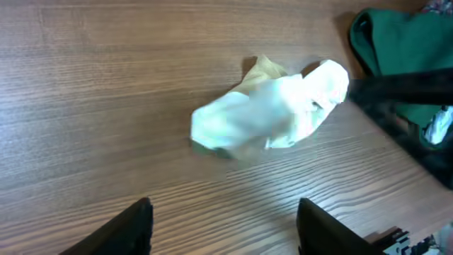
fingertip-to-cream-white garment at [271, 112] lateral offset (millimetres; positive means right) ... 66
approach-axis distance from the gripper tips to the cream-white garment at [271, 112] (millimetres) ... 247
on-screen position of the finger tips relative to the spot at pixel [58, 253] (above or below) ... above
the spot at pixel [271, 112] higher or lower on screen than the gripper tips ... higher
